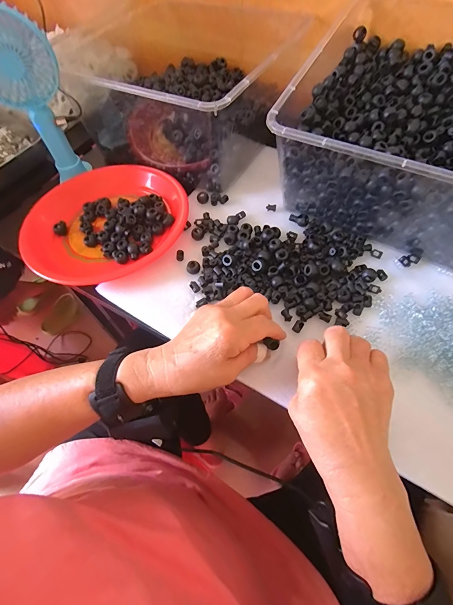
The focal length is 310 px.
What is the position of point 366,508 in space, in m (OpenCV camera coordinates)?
(0.100, 0.147, 0.219)

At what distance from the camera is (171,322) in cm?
37.3

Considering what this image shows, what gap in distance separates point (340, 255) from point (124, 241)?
286mm

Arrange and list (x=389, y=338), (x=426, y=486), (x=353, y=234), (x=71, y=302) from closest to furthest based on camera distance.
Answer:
1. (x=426, y=486)
2. (x=389, y=338)
3. (x=353, y=234)
4. (x=71, y=302)

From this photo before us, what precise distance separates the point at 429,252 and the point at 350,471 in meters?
0.288

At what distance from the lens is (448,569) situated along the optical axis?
384 mm

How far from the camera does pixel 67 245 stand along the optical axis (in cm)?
43.9

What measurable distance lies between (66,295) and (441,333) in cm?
125.3

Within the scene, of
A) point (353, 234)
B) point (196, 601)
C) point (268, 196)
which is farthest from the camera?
point (268, 196)

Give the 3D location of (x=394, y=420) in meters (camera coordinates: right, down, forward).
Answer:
(0.166, 0.117, 0.302)

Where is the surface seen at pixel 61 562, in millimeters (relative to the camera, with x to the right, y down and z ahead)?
(-117, 184, 216)

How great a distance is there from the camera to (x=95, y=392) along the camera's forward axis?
0.926ft

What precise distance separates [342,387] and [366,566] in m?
0.121

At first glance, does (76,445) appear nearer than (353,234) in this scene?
No

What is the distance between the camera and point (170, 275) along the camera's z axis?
1.314 feet

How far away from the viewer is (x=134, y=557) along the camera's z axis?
23.9 cm

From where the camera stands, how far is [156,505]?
304 mm

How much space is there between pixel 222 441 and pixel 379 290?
2.545ft

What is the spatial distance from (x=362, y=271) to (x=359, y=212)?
7.3cm

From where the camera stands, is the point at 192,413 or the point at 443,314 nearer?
the point at 443,314

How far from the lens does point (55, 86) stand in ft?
1.315

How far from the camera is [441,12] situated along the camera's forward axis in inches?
15.52

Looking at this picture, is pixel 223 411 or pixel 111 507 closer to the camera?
pixel 111 507
